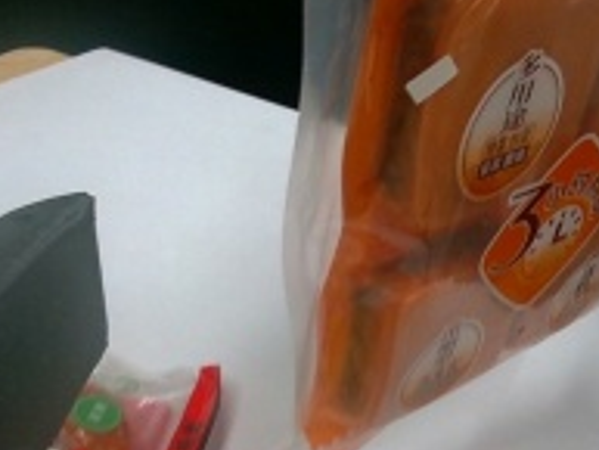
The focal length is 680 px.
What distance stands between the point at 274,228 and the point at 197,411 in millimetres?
154

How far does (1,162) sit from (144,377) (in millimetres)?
200

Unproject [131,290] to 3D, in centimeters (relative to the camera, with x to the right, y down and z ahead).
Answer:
(-8.2, 3.2, 33.2)

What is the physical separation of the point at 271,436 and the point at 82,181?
212 millimetres

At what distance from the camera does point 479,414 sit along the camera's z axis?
29.5 cm

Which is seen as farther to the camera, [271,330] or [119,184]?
[119,184]

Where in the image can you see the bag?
(485,159)

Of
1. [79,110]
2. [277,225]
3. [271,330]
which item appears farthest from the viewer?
[79,110]

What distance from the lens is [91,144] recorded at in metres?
0.446

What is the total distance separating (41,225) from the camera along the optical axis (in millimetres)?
89

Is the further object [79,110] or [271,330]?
[79,110]

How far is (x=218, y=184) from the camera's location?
42.8cm

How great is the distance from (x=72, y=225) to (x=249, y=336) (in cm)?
23.1

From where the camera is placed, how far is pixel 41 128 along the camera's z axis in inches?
17.89

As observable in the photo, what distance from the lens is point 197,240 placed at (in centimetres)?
37.4

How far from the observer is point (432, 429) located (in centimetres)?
28.3

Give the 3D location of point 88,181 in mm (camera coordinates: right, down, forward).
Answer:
(-125, -26, 408)

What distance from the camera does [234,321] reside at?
1.060 feet
